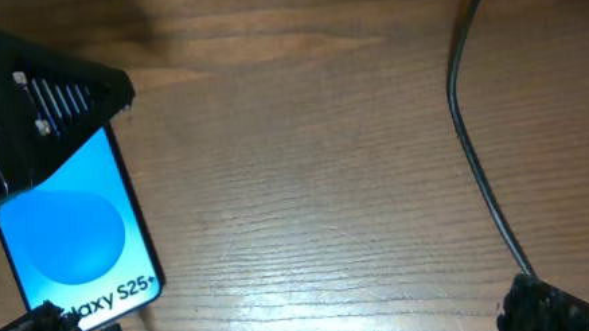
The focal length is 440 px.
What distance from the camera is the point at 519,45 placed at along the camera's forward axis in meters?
0.246

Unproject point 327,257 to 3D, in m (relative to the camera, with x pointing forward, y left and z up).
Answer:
(0.267, -0.020, -0.056)

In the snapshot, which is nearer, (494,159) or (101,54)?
(494,159)

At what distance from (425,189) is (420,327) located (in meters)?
0.084

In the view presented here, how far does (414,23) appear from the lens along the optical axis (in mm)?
251

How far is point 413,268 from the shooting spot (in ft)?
0.859

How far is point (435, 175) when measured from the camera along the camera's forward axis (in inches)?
10.08

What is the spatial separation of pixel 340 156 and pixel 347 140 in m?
0.010

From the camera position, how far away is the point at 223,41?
26.4 centimetres

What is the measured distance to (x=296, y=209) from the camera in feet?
0.876

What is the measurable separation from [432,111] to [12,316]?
1.036 feet

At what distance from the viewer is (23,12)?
278mm

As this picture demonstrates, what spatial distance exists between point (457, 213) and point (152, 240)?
0.189 m

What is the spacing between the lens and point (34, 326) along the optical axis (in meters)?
0.080

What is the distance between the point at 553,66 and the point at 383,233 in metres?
0.130

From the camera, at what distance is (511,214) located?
0.253 m

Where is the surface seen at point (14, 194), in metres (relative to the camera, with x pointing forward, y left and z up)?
(0.158, 0.106, -0.011)

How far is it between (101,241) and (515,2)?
0.925ft

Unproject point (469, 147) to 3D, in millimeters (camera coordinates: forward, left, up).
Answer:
(251, -98, 10)

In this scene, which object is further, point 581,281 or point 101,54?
point 101,54
